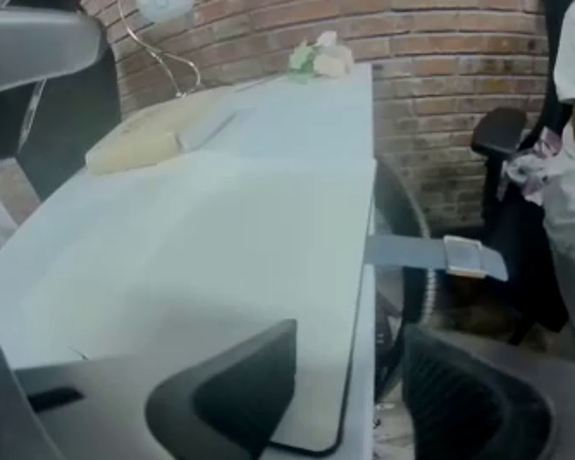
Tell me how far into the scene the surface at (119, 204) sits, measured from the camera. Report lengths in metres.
Its depth is about 0.321 m.
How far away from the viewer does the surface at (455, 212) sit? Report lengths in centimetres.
Around 86.6 cm.
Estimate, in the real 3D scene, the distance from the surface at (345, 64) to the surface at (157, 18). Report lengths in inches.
17.1 in
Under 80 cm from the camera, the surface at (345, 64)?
yep
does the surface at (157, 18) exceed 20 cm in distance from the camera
yep
